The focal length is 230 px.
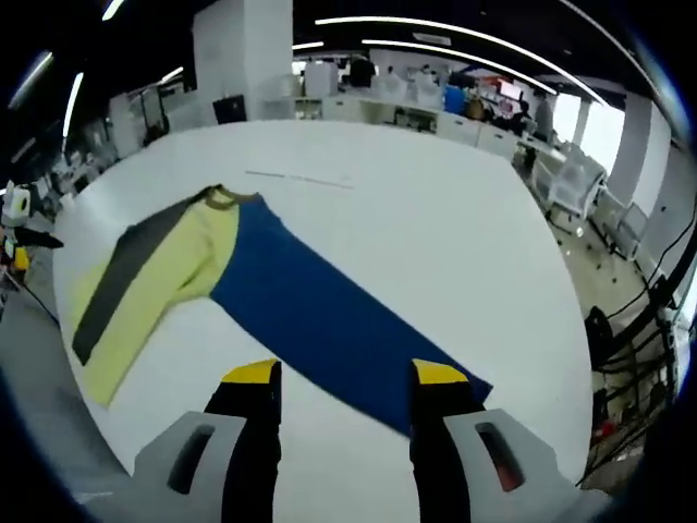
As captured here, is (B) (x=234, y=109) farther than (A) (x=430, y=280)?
Yes

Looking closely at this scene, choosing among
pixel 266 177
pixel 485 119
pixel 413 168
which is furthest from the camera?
pixel 485 119

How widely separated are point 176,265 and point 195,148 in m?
0.80

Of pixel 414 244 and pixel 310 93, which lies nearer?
pixel 414 244

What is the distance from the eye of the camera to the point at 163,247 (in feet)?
1.01

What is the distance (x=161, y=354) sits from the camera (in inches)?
7.29

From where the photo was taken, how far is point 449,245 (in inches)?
12.53

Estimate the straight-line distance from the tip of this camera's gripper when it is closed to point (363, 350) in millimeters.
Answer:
83

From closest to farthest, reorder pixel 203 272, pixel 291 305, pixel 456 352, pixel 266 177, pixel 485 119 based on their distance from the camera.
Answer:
pixel 456 352, pixel 291 305, pixel 203 272, pixel 266 177, pixel 485 119

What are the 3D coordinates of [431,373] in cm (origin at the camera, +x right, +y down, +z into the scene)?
(3.8, 4.8, 8.6)

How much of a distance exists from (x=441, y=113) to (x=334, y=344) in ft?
7.28

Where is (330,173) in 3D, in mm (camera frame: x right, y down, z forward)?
(-31, -195, 483)

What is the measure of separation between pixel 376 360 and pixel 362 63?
4978mm

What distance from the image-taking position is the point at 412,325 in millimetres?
227

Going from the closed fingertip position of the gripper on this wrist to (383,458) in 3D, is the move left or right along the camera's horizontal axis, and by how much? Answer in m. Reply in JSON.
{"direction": "right", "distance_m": 0.021}

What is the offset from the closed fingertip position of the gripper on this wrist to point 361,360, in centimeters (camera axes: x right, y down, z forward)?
(0.4, 3.4, 7.1)

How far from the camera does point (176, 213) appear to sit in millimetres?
376

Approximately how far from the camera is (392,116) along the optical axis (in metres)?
3.71

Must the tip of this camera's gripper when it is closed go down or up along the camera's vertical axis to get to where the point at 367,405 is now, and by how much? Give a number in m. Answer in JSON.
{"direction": "down", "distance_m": 0.066}

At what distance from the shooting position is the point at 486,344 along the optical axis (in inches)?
8.09

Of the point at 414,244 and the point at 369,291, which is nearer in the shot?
the point at 369,291

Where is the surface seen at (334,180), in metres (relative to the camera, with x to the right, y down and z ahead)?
(-0.020, -0.170, 0.458)

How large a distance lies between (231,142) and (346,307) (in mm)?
854

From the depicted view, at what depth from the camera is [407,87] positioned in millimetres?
1694

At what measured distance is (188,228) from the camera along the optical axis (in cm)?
34.3

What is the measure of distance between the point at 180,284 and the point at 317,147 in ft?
1.78

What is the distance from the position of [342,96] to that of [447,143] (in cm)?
174.8
